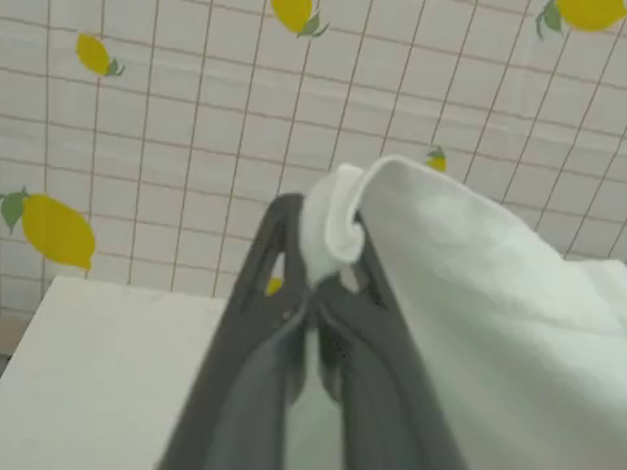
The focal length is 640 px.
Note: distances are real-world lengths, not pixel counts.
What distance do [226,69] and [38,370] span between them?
1.153 feet

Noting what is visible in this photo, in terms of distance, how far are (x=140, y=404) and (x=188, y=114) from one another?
0.948 feet

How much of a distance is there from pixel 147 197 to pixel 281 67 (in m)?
0.209

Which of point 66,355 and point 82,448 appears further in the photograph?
point 66,355

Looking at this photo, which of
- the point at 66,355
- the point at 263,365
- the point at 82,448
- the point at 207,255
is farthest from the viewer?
the point at 207,255

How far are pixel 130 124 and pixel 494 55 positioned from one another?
14.79 inches

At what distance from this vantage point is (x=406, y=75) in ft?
2.060

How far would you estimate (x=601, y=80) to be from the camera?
644mm

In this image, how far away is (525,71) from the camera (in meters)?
0.633

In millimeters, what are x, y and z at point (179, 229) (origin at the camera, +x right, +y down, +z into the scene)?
(-153, -8, 712)

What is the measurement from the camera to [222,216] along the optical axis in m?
0.706

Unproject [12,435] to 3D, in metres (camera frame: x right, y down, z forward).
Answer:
(-0.264, 0.175, 0.558)

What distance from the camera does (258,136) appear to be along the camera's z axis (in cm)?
65.5

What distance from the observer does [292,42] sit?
0.601 meters

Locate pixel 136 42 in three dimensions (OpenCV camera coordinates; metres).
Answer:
(-0.173, -0.188, 0.591)

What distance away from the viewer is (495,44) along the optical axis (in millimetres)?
616

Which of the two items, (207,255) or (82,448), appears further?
(207,255)

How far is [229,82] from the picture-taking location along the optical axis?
619 millimetres

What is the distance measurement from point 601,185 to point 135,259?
0.533m

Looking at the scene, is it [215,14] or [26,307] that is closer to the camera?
[215,14]

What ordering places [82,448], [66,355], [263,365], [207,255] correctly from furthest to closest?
1. [207,255]
2. [66,355]
3. [82,448]
4. [263,365]

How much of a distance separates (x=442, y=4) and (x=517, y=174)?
0.211 metres

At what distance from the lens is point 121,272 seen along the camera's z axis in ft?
2.432
